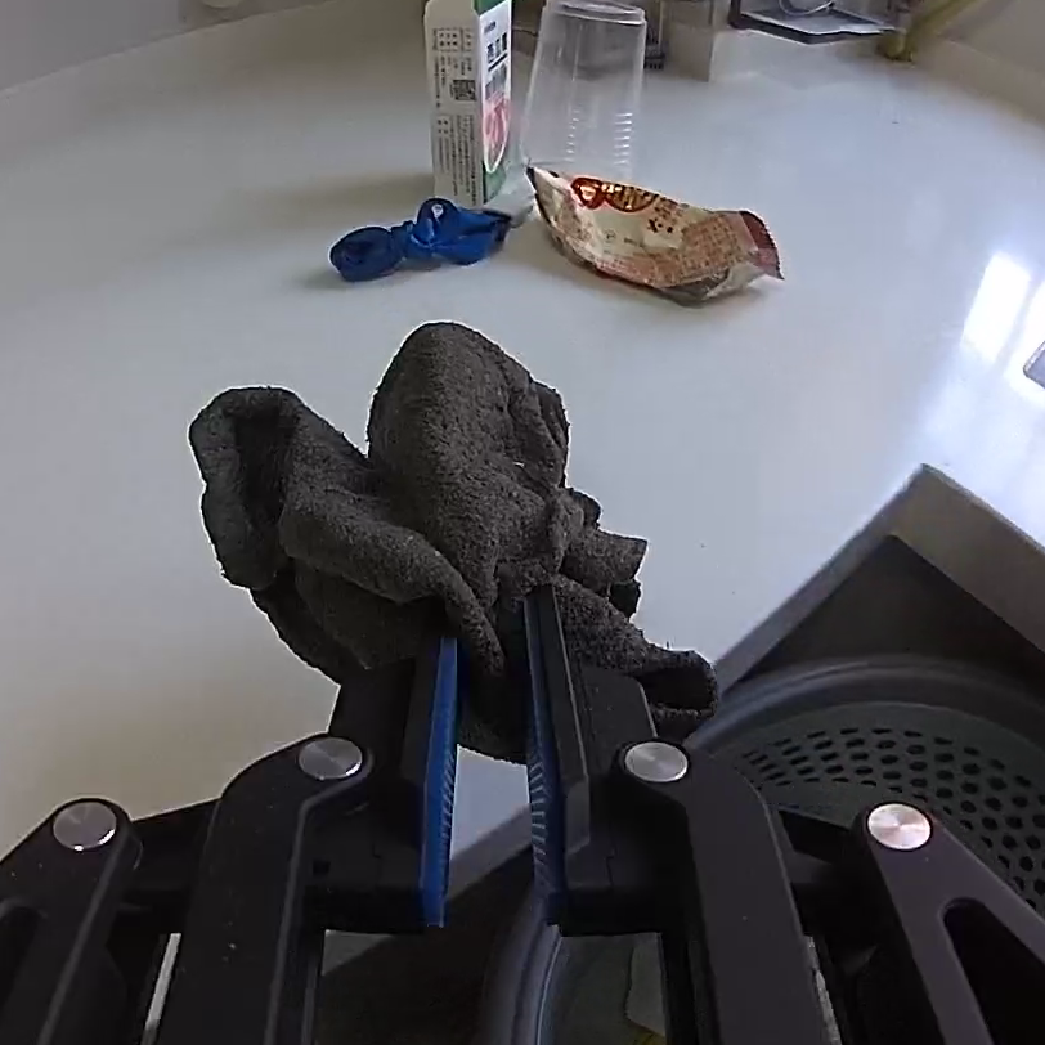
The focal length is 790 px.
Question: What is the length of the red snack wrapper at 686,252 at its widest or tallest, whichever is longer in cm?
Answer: 10.4

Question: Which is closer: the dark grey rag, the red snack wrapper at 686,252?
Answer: dark grey rag

